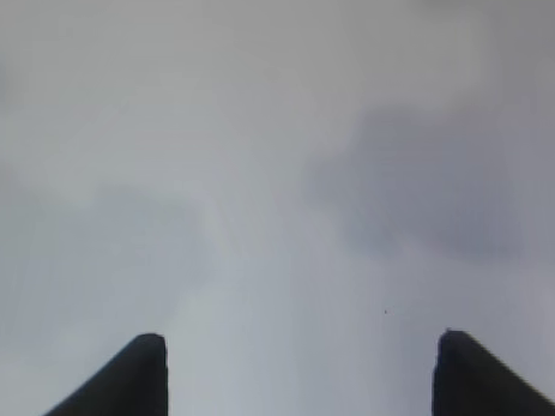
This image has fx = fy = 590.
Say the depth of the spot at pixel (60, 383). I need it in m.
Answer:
About 0.261 m.
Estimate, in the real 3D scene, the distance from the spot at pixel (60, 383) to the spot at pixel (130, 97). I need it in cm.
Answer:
About 13.2 cm.
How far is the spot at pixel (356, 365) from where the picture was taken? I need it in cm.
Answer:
About 25.9 cm.
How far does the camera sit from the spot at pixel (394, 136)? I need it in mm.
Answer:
About 273 mm.
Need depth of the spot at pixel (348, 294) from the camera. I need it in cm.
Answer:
About 26.4 cm.
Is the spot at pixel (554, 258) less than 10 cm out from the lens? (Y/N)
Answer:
N.
